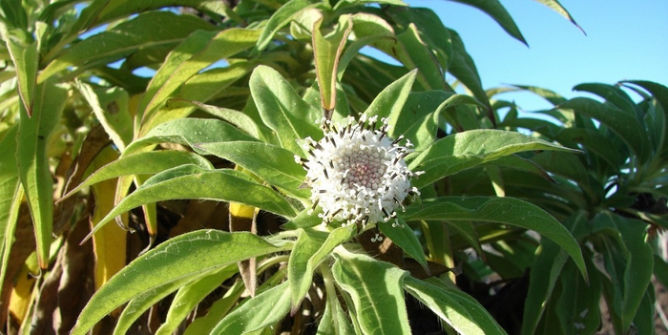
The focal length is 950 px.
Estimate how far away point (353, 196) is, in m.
0.278
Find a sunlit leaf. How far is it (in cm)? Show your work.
Position in the image: (202, 190)
Edges: (118, 203), (288, 203)
Span in the image = 288 - 118 = 170 px
True span: about 4.9 cm
Distance = focal length * true span / span in the image = 950 * 4.9 / 170 = 27.4 cm
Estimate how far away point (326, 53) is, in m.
0.303
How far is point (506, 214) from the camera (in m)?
0.293
